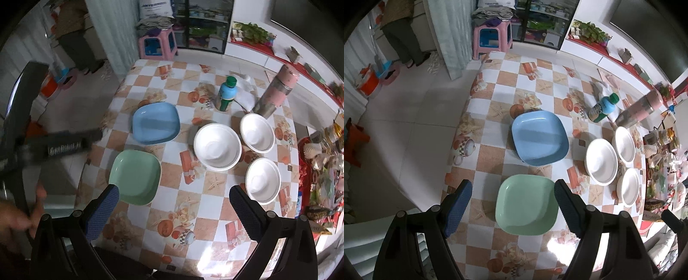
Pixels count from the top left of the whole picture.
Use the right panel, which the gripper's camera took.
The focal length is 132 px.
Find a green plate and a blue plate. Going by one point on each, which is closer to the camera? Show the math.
Green plate: pixel (527, 204), depth: about 28.6 cm
Blue plate: pixel (539, 138), depth: about 34.4 cm
Comparison: 28.6 < 34.4
Closer to the camera: green plate
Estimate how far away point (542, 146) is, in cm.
33.8
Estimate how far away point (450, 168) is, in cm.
29.5
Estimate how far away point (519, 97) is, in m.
0.373
